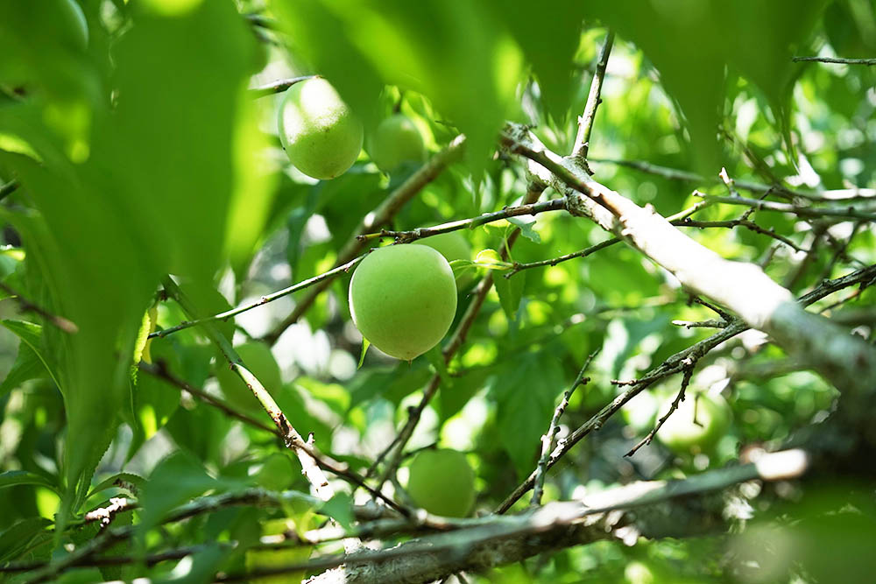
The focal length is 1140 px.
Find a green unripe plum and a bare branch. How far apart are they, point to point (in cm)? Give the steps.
Green unripe plum: at (403, 299), depth ~ 36.1 cm
Bare branch: at (261, 299), depth ~ 35.1 cm
Offset across the image ~ 4.3 cm
Depth offset = 36.1 - 35.1 = 1.0 cm
Straight-line distance = sqrt(offset across the image**2 + depth offset**2) = sqrt(4.3**2 + 1.0**2) = 4.4 cm
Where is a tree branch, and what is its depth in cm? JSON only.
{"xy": [373, 223], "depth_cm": 52.3}
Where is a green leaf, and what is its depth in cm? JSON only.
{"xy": [526, 404], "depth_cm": 50.4}
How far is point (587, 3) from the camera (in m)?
0.23
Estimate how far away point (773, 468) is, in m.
0.24
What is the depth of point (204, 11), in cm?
22.1
